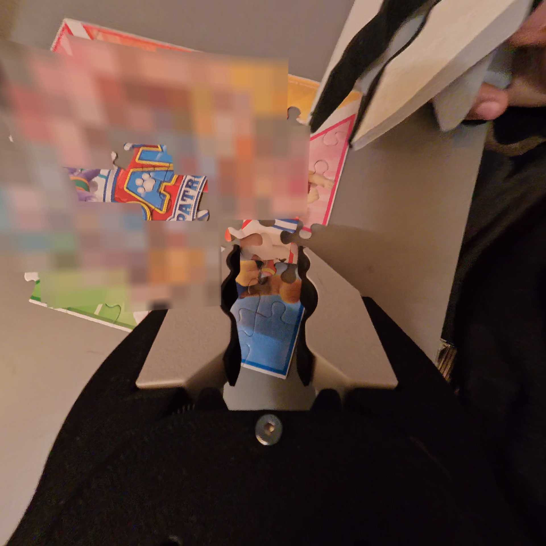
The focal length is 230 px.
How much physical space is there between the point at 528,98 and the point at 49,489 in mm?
284

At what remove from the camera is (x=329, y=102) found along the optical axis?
0.11 meters

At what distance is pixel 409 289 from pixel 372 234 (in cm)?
4.8

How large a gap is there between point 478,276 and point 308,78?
234 millimetres

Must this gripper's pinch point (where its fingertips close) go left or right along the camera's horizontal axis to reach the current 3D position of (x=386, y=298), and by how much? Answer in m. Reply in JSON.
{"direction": "right", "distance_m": 0.083}

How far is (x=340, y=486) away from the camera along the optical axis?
1.67 inches

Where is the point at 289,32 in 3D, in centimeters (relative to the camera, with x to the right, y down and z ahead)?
(1.4, -20.5, 19.5)

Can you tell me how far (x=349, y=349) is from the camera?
0.07 metres

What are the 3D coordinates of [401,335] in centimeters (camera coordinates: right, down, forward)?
(4.3, 2.1, 7.7)

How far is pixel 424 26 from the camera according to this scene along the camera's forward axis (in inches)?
3.29

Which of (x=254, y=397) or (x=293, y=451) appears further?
(x=254, y=397)

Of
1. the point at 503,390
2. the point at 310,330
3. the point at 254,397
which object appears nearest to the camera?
the point at 310,330

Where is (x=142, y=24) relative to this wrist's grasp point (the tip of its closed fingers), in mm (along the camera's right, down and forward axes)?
(-112, -200, 45)

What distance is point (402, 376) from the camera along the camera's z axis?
6.5 cm

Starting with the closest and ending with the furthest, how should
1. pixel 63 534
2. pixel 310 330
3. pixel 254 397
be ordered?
pixel 63 534 < pixel 310 330 < pixel 254 397

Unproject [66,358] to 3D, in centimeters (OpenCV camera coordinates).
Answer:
(-14.8, 6.1, 16.4)

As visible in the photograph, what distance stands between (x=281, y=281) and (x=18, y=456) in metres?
0.22

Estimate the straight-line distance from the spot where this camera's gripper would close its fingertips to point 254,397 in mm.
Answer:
102

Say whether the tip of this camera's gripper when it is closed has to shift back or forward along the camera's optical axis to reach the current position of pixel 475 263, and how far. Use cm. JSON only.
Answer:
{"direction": "forward", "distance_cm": 7.4}

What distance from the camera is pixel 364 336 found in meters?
0.08

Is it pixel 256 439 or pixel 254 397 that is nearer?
pixel 256 439

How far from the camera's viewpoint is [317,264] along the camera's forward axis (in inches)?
4.59

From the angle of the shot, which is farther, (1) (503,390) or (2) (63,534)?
(1) (503,390)

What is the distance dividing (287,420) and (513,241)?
0.910 feet

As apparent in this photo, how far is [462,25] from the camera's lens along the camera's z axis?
0.08m

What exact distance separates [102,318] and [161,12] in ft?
0.86

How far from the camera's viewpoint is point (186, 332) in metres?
0.08
